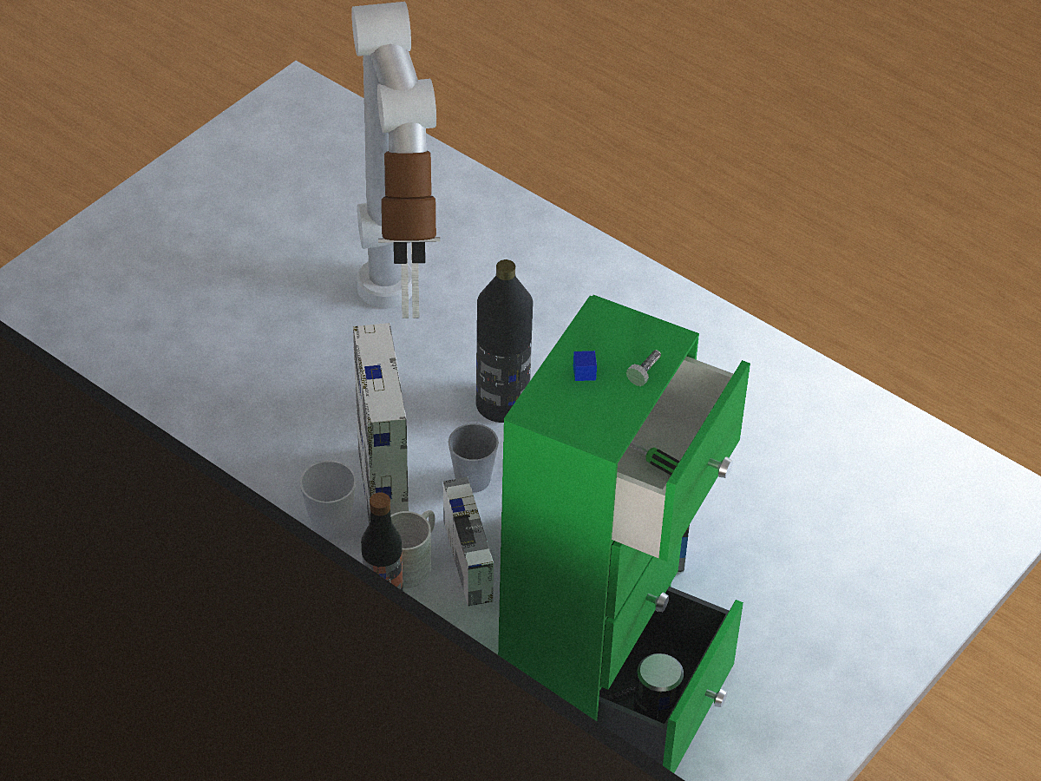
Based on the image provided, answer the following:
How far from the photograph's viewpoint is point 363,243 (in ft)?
12.52

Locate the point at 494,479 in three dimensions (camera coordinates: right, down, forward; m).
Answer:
(-0.042, 0.142, 3.662)

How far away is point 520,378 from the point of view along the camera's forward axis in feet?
12.08

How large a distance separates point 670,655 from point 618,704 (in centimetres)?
11.9

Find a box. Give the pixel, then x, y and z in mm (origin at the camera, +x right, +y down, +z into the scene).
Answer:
[468,541], at (-79, 228, 3451)

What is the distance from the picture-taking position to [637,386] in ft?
9.58

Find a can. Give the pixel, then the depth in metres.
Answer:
(657, 686), 3.231 metres

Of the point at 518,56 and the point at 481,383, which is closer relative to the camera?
the point at 481,383

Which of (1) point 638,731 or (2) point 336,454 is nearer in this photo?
(1) point 638,731

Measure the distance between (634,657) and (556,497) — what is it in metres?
0.56

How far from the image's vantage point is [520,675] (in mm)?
2711

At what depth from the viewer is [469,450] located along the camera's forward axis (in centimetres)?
365.3

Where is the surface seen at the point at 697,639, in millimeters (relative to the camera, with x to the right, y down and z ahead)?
(261, 369, 3399)

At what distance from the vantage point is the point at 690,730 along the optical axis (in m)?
3.28

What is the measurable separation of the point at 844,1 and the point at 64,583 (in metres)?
3.19

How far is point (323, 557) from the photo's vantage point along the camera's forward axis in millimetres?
2834

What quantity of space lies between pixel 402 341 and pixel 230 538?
3.123 ft

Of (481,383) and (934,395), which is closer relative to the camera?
(481,383)

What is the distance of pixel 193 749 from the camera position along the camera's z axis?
347.4 centimetres
